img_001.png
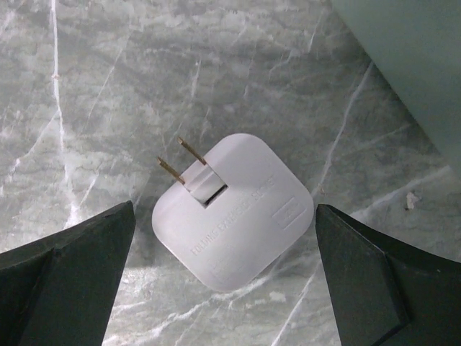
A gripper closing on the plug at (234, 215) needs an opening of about 2.5in.
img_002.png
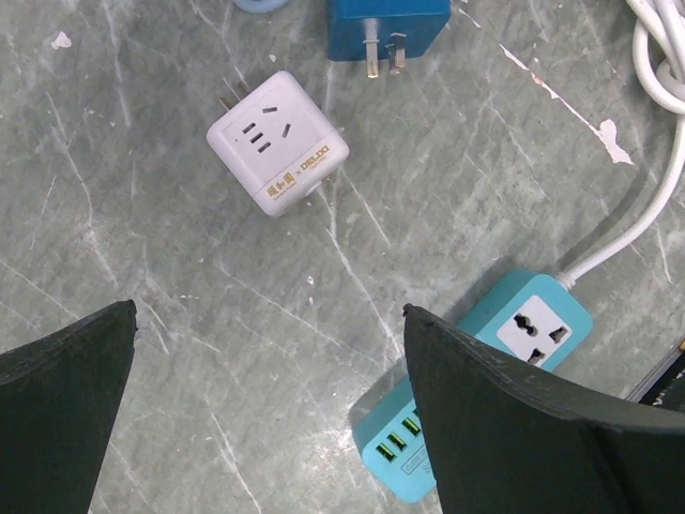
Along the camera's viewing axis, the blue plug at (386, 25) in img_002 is 9.6in out.
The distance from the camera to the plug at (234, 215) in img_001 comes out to 5.6in.
